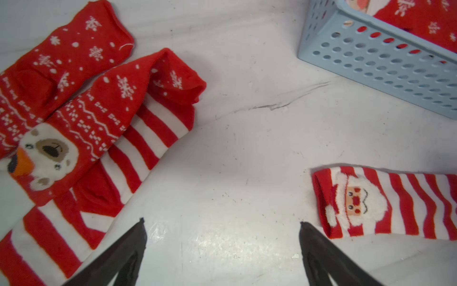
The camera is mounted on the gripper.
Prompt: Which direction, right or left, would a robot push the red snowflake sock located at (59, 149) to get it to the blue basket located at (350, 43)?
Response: right

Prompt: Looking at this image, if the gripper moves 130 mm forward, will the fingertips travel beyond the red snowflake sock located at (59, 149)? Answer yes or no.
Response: yes

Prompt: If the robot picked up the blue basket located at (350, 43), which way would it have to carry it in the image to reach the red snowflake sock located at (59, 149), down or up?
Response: down

